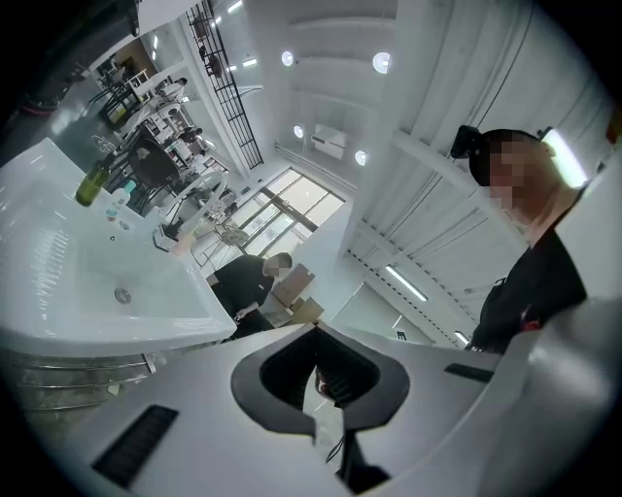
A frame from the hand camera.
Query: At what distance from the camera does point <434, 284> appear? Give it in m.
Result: 2.41
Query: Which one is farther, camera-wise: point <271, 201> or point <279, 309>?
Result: point <271, 201>
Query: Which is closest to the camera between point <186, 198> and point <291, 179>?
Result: point <186, 198>
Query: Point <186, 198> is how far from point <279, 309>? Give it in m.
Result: 3.38
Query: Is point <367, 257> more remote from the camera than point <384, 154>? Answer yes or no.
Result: yes
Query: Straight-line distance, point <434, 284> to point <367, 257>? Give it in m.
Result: 1.77
